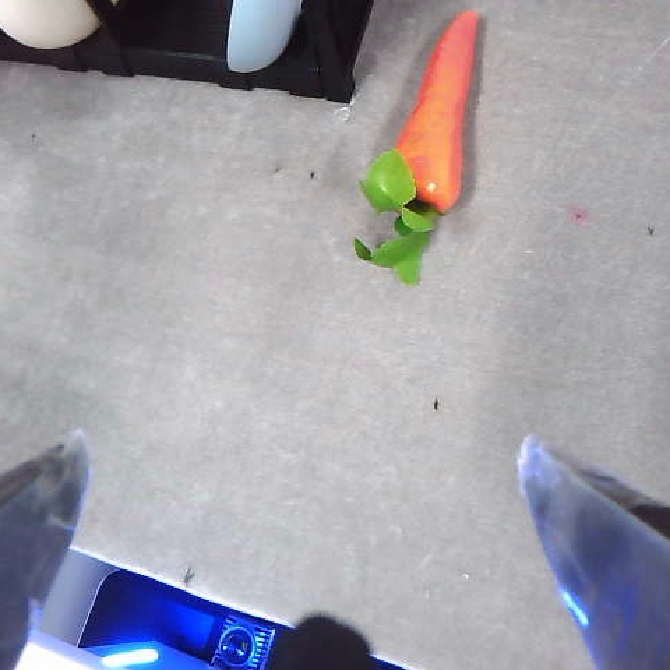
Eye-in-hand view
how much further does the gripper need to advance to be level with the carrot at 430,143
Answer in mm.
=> about 248mm
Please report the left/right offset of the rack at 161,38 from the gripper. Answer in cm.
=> 10.1cm left
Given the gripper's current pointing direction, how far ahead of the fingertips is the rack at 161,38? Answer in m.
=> about 0.361m
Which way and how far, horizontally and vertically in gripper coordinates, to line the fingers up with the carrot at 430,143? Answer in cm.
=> 6.8cm right, then 4.4cm up
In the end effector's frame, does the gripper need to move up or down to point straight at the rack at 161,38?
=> up
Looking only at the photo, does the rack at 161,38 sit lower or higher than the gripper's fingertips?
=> higher
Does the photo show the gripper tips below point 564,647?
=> no
